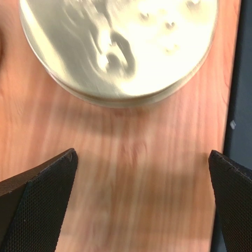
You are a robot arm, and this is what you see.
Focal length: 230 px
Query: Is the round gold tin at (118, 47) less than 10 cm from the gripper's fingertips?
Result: yes
